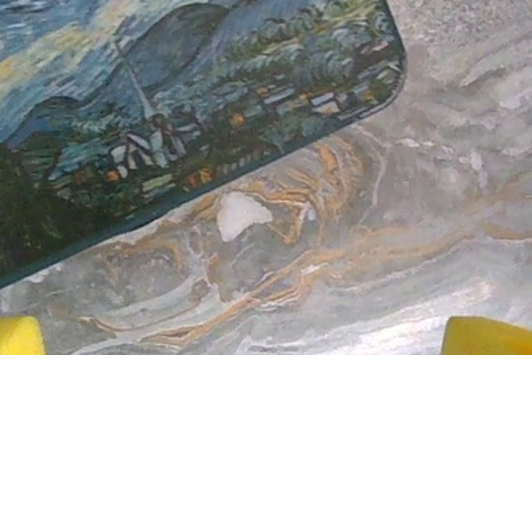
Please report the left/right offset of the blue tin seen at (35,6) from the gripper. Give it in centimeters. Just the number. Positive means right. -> -5.2
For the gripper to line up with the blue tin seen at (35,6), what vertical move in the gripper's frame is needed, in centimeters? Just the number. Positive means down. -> -3.0
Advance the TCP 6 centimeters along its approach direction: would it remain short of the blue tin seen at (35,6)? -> Yes
